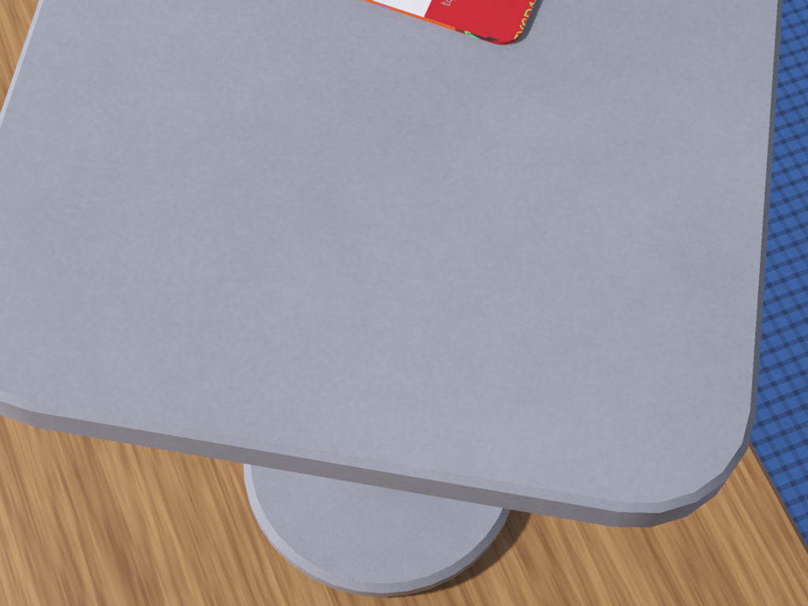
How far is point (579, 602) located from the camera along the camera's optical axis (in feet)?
1.294

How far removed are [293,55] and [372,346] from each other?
47 millimetres

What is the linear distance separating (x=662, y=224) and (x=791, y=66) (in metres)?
1.250

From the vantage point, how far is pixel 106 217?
19.9 centimetres

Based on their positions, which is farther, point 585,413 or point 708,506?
point 708,506

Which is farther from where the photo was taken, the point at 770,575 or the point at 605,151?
the point at 770,575

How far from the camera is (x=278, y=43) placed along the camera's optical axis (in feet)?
0.698

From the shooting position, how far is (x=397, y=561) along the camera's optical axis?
0.389 m

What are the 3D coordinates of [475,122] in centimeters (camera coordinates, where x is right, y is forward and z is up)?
(1.0, 20.8, 2.5)

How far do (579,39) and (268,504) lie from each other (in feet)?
0.690

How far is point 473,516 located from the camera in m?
0.395

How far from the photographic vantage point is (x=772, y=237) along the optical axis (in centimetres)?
130.9

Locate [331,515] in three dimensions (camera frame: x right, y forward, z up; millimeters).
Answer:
(-19, 394, -56)

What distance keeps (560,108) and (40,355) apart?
79 millimetres

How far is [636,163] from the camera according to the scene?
8.12 inches

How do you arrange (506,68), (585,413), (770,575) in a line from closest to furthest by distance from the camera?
1. (585,413)
2. (506,68)
3. (770,575)

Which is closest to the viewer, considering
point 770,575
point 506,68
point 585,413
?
point 585,413

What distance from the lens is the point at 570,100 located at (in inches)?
8.29

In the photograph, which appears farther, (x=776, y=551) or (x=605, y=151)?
(x=776, y=551)

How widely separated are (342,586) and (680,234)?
210 mm

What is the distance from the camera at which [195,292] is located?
19.5 cm

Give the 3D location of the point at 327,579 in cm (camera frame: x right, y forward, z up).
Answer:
(-2.0, 38.8, -7.2)

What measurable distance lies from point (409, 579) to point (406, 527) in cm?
1.4
